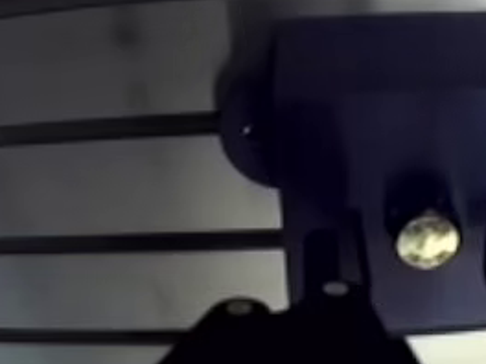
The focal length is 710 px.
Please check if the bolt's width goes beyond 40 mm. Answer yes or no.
No.

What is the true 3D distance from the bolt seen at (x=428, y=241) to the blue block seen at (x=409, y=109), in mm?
35

